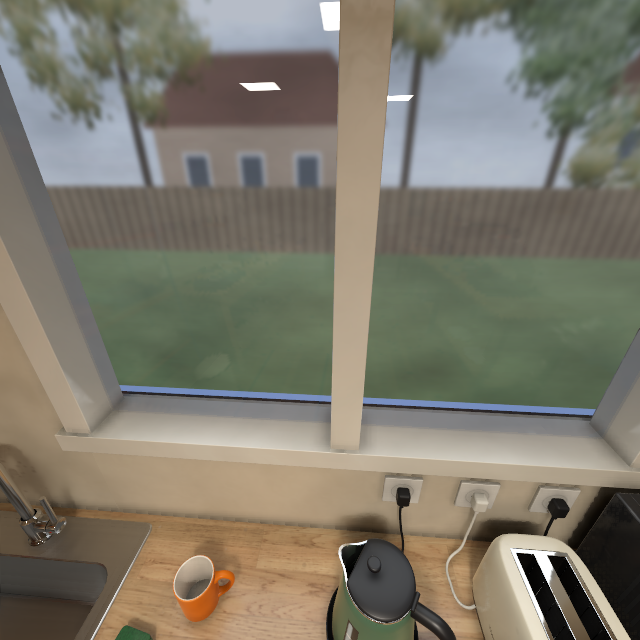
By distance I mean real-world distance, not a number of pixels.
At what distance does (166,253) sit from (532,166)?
343.3 centimetres

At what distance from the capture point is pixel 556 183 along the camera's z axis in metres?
2.582

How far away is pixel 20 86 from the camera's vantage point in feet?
8.402

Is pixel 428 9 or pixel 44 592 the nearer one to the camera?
pixel 44 592

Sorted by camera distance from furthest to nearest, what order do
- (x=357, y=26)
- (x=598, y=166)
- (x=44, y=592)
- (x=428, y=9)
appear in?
(x=598, y=166), (x=428, y=9), (x=44, y=592), (x=357, y=26)

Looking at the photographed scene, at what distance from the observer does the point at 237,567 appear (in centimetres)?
71.7

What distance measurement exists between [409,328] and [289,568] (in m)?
2.825

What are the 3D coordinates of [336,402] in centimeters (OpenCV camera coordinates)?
(3.2, 15.8, 58.5)

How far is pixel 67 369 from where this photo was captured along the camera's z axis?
24.16 inches

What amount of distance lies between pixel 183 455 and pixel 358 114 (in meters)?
0.715

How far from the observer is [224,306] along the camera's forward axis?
131.82 inches

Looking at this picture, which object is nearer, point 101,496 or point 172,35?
point 101,496

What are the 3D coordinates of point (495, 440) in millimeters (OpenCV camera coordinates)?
(379, 260, 662)

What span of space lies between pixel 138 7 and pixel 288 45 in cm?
114.1

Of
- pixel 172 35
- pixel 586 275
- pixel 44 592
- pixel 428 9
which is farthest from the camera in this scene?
pixel 586 275

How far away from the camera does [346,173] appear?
1.335 ft

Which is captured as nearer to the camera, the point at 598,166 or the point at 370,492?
the point at 370,492

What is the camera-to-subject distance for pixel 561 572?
57.7 centimetres

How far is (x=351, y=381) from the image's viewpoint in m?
0.560

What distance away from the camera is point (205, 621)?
0.632 meters

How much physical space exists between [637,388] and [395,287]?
8.387 ft

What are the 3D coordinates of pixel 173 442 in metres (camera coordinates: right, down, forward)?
(-0.315, 0.263, 0.658)

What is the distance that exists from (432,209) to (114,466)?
2.846m
